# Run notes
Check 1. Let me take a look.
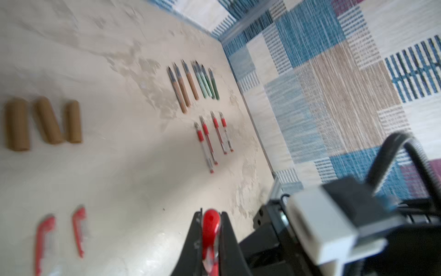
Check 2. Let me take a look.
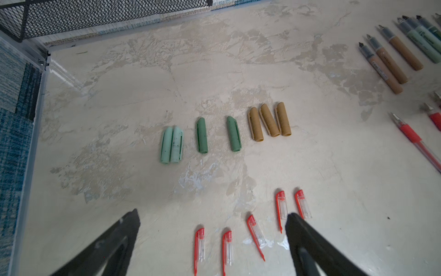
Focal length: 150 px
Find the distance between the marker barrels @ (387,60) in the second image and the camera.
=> 311 millimeters
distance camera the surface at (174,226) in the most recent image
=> 223 millimeters
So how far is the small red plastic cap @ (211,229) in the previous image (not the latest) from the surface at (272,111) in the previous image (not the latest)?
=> 777 millimeters
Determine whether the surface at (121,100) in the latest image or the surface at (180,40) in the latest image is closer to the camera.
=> The surface at (121,100) in the latest image
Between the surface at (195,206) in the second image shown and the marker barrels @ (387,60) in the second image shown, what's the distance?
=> 455 millimeters
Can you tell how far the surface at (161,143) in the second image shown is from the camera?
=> 268 millimeters
